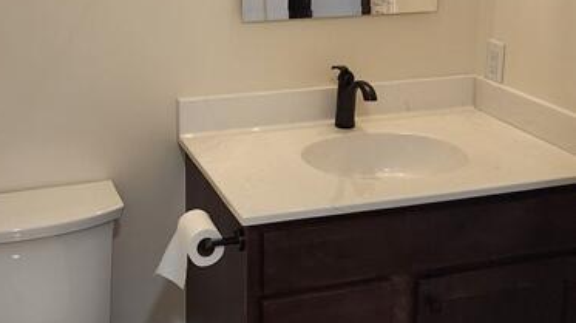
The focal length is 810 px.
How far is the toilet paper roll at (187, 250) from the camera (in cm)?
182.1
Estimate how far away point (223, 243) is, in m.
1.771
